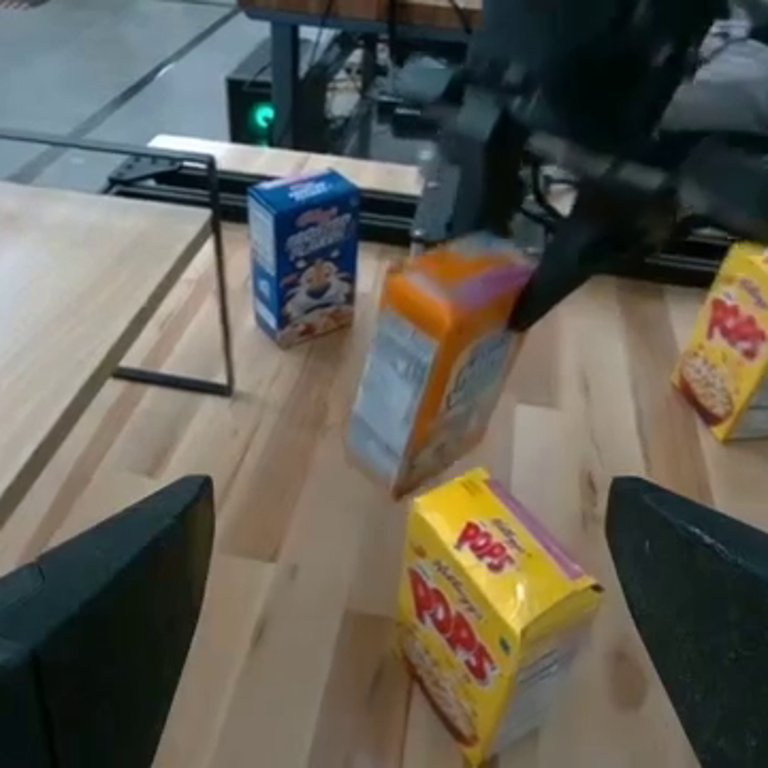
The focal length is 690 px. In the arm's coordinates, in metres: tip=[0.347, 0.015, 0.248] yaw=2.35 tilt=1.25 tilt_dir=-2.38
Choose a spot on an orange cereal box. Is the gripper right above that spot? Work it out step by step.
Orange cereal box: at (444, 344)
Going straight down, the gripper lands: below the picture
Gap right in the picture ≈ 0.029 m
Gap up in the picture ≈ 0.161 m
Picture right, in the arm's axes = (cos(yaw), sin(yaw)) = (cos(2.35), sin(2.35)) = (-0.703, 0.711)
Picture up, in the arm's axes = (-sin(yaw), cos(yaw)) = (-0.711, -0.703)
Move = gap right · picture right + gap up · picture up = 0.029 · (-0.703, 0.711) + 0.161 · (-0.711, -0.703) = (-0.135, -0.093) m
Goal = tip + move = (0.347, 0.015) + (-0.135, -0.093) = (0.212, -0.078) m
Distance to move = √((-0.135)² + (-0.093)²) = 0.164 m
Lined up (within 0.02 m)? 0.164 ≥ 0.02, so no
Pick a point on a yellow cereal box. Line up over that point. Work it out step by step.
Yellow cereal box: at (496, 594)
Going straight down, the gripper lands: below the picture
Gap right in the picture ≈ 0.045 m
Gap up in the picture ≈ 0.079 m
Picture right, in the arm's axes = (cos(yaw), sin(yaw)) = (cos(2.35), sin(2.35)) = (-0.703, 0.711)
Picture up, in the arm's axes = (-sin(yaw), cos(yaw)) = (-0.711, -0.703)
Move = gap right · picture right + gap up · picture up = 0.045 · (-0.703, 0.711) + 0.079 · (-0.711, -0.703) = (-0.088, -0.024) m
Goal = tip + move = (0.347, 0.015) + (-0.088, -0.024) = (0.259, -0.009) m
Distance to move = √((-0.088)² + (-0.024)²) = 0.091 m
Already lined up (within 0.02 m)? 0.091 ≥ 0.02, so no
